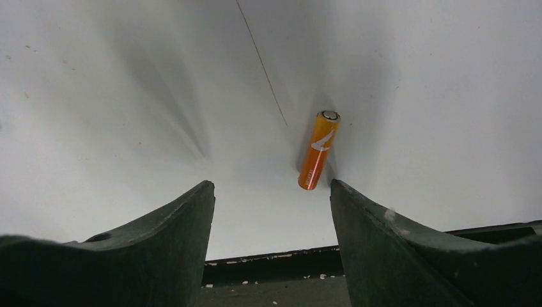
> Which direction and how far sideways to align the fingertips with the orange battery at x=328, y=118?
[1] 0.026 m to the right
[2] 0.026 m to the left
[1]
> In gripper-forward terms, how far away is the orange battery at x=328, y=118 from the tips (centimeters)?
1.1 cm.
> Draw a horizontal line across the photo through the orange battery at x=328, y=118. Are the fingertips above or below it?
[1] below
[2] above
[1]
